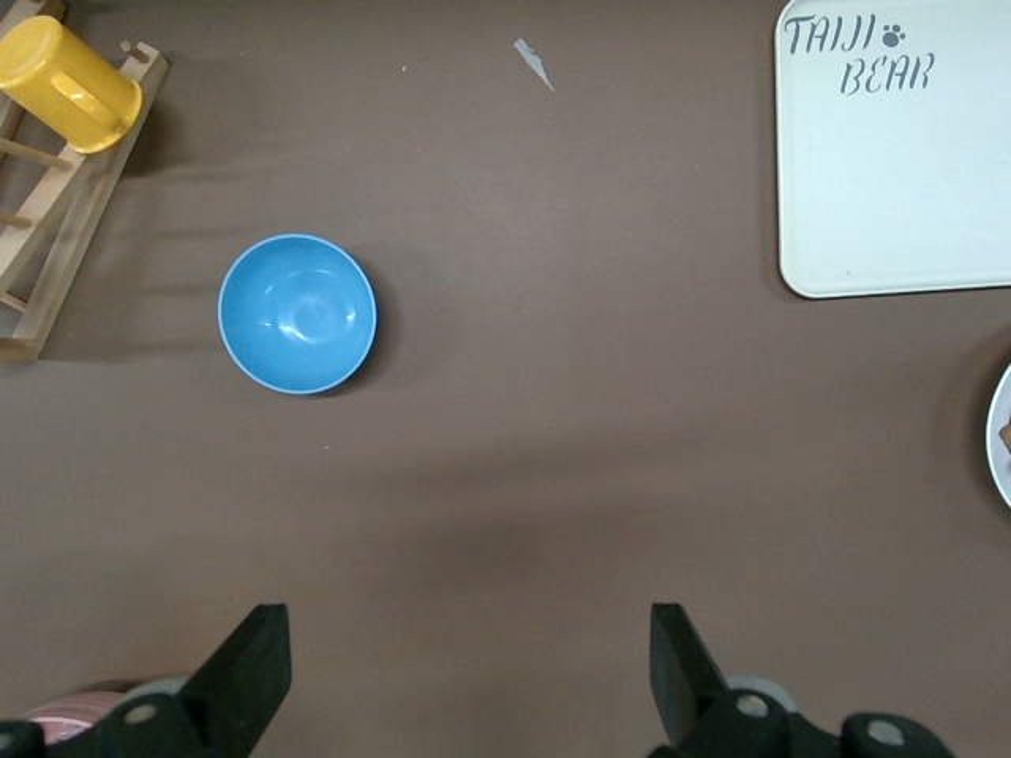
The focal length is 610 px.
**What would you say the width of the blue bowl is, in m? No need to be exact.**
about 0.13 m

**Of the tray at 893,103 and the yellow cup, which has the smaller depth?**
the yellow cup

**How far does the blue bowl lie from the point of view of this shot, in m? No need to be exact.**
about 0.55 m

